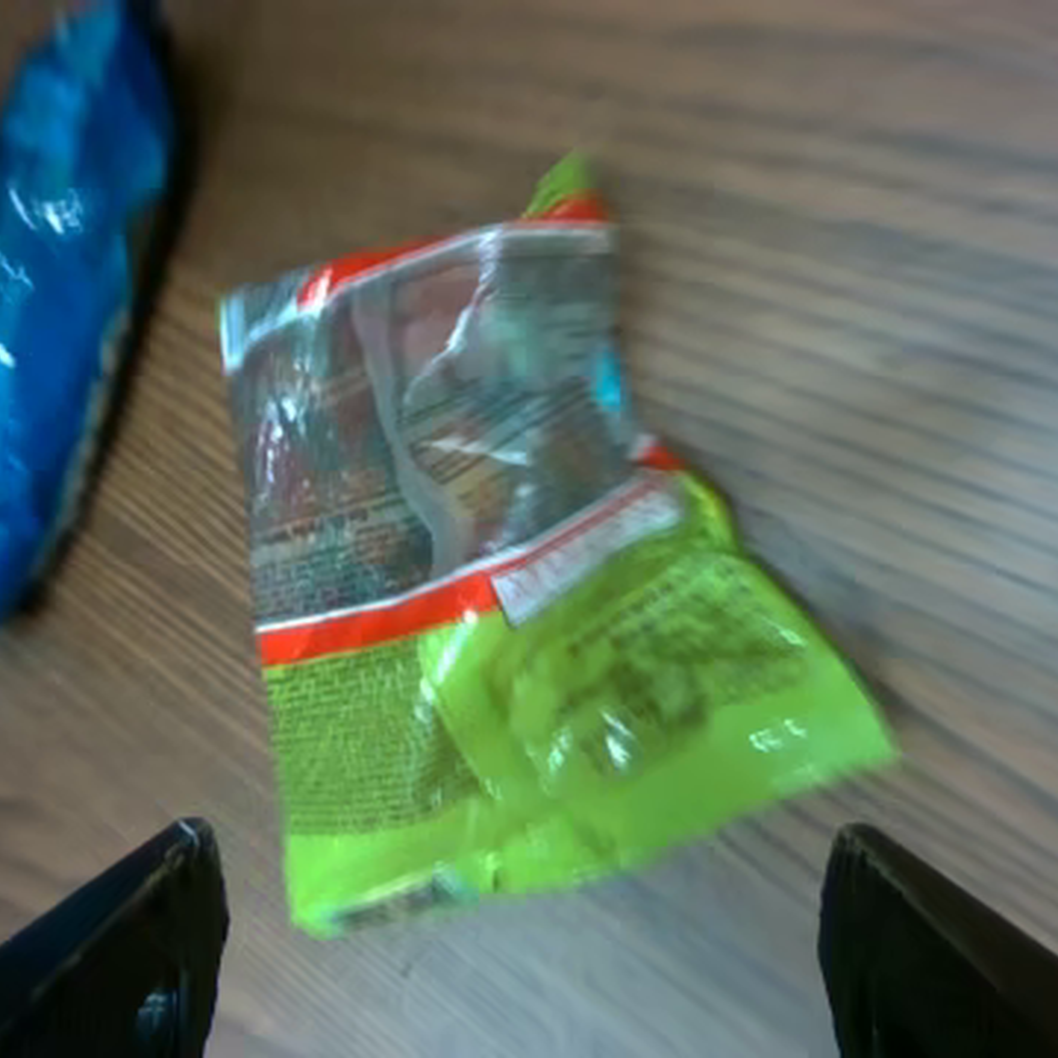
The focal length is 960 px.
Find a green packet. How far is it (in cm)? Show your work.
Position in the image: (562, 689)
Edges: (364, 253), (609, 871)
Size in the image = √((609 − 364)² + (871 − 253)²) = 665 px
Physical size ≈ 14.2 cm
Depth = focal length × physical size ÷ size in the image = 960 × 14.2 ÷ 665 = 20.5 cm
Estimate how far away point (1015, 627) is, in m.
0.191
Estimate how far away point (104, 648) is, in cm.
27.3
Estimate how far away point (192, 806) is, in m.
0.263
